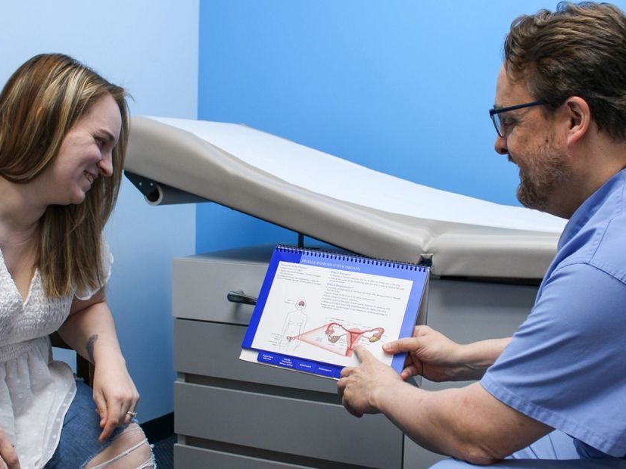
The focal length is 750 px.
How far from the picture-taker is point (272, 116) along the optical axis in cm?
232

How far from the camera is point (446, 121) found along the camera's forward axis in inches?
83.9

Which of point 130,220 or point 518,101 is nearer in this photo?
point 518,101

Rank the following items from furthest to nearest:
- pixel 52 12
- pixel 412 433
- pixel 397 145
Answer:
1. pixel 397 145
2. pixel 52 12
3. pixel 412 433

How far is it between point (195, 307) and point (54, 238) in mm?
416

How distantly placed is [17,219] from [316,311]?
47 centimetres

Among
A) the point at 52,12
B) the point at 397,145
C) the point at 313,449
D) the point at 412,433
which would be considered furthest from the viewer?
the point at 397,145

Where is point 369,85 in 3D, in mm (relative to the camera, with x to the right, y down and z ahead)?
(167, -438, 2200)

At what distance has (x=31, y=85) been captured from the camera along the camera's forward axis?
1066mm

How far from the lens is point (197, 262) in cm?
152

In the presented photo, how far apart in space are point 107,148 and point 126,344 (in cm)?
107

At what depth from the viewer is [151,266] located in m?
2.18

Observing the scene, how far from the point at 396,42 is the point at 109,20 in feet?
2.64

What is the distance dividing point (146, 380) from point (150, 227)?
455 mm

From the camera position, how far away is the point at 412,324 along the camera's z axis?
42.4 inches

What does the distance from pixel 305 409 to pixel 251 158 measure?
1.70 feet

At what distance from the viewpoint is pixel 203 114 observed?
7.89 ft

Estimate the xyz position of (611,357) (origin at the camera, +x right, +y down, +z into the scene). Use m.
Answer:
(0.32, 0.13, 0.80)

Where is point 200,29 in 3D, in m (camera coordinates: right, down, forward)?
(-0.36, -0.65, 2.38)

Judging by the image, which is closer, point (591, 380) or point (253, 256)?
point (591, 380)

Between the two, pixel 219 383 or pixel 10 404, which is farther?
pixel 219 383

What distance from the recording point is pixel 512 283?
1336mm

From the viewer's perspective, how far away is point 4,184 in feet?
3.56
